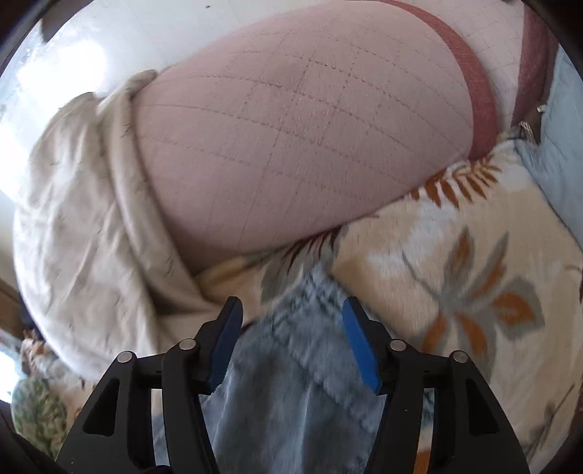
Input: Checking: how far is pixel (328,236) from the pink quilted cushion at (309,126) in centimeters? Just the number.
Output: 10.6
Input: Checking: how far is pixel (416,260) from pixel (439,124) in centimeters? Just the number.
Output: 13.1
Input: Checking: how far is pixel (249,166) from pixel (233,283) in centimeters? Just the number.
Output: 11.6
